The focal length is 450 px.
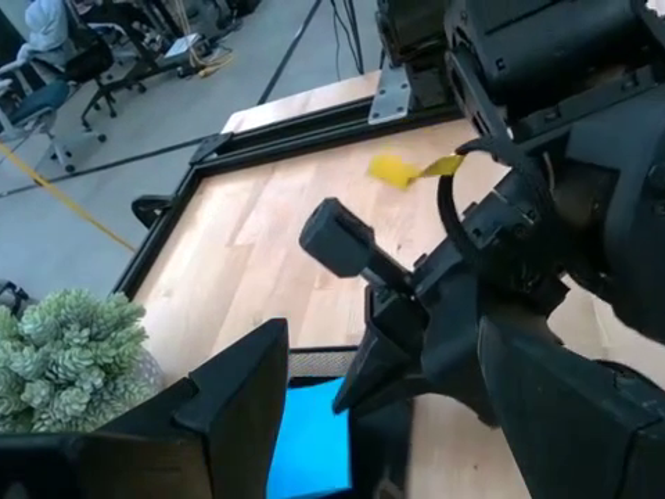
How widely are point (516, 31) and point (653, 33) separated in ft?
0.162

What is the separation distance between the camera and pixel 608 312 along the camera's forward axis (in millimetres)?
302

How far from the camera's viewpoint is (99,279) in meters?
2.370

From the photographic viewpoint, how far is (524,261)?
0.650 ft

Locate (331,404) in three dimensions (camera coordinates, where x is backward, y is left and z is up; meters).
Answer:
(-0.293, 0.001, -0.101)

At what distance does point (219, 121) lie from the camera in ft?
10.274

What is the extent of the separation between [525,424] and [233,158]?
24.28 inches

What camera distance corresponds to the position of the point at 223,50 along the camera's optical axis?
4167 mm

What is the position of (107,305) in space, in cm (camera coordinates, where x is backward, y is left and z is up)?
(-36.7, 18.4, -4.6)

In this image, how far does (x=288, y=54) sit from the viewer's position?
340.5 cm

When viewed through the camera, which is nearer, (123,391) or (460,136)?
(123,391)

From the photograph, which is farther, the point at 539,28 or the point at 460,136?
the point at 460,136

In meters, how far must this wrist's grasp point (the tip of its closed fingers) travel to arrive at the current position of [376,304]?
0.134

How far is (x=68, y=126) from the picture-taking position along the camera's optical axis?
4.325 m

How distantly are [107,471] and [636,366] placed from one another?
12.52 inches

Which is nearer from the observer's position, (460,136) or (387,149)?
(460,136)

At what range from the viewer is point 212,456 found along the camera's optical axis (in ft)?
0.199

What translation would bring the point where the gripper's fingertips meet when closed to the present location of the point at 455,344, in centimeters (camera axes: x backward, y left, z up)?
(-7.7, -4.0, -2.0)

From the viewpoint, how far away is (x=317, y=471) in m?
0.267

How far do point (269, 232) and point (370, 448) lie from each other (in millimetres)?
291

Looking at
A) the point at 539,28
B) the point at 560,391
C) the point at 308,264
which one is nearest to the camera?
the point at 560,391

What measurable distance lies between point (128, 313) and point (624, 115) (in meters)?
0.370

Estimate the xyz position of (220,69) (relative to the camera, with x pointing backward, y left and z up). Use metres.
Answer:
(-3.834, 0.951, 1.527)

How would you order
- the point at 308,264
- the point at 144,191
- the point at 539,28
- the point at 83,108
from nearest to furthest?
the point at 539,28
the point at 308,264
the point at 144,191
the point at 83,108

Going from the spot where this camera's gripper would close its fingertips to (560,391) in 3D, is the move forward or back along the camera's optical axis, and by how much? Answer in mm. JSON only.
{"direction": "back", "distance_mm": 37}

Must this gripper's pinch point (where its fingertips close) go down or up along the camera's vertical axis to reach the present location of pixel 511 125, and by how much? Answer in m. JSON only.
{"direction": "up", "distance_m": 0.072}

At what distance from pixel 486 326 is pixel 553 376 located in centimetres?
2.8
